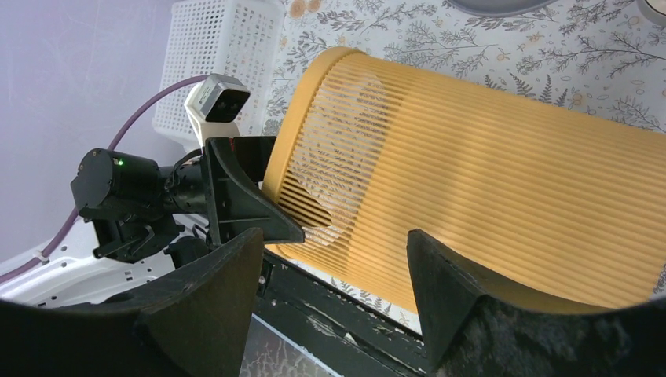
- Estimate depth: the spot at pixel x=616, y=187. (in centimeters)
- ~21.8 cm
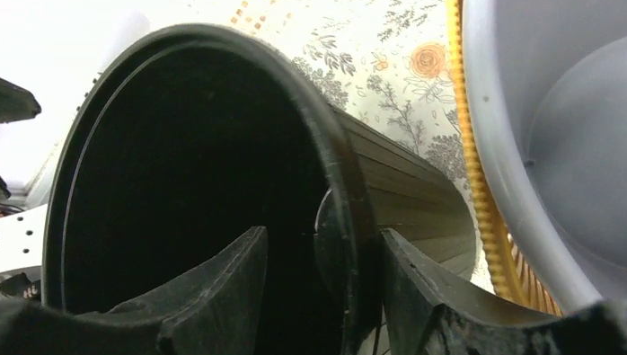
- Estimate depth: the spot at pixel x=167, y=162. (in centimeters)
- ~27.1 cm
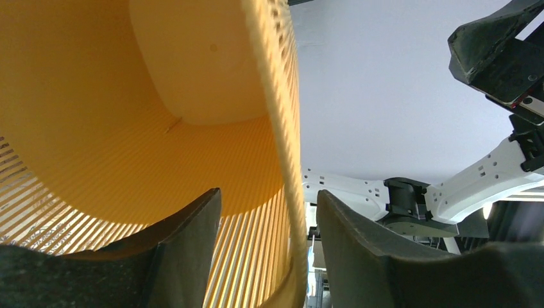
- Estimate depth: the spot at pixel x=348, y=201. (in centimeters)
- ~48.4 cm
